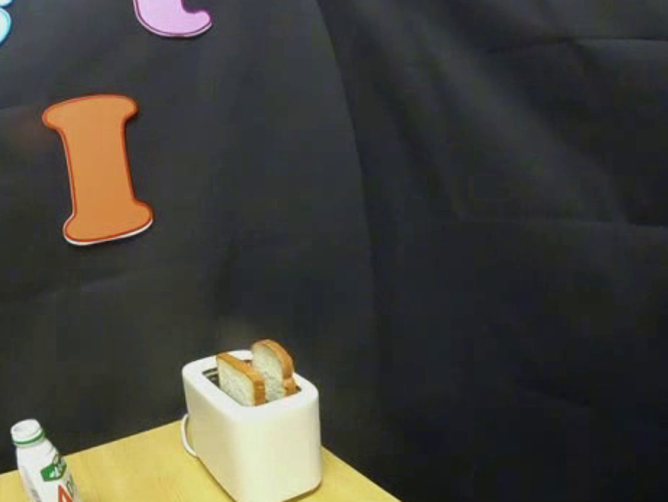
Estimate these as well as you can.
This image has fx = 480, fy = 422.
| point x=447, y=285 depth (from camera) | 91.5 centimeters. |
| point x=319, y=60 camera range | 101.0 centimeters. |
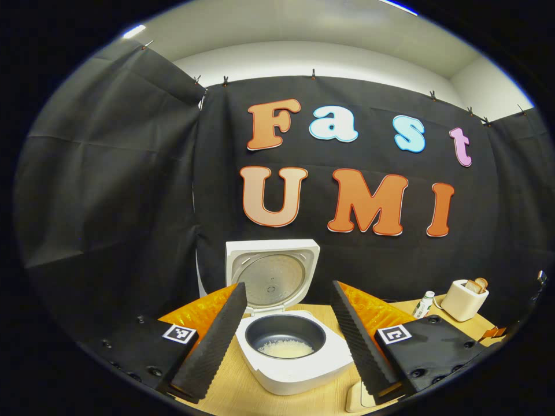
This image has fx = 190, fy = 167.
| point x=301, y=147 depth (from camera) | 83.7 centimeters. |
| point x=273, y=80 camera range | 87.4 centimeters. |
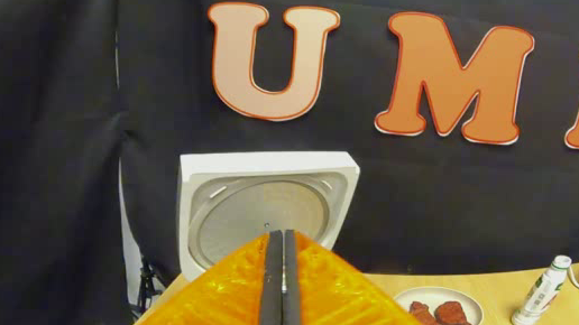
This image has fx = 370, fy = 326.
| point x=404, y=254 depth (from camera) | 89.1 centimeters. |
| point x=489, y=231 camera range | 82.5 centimeters. |
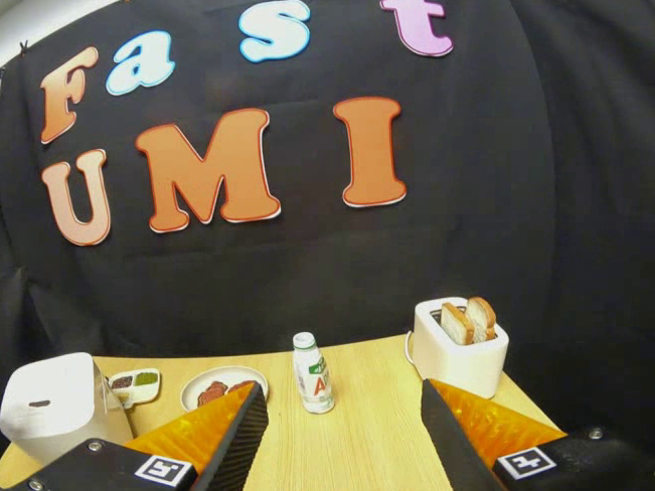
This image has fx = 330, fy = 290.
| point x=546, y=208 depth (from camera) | 81.1 centimeters. |
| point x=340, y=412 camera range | 53.8 centimeters. |
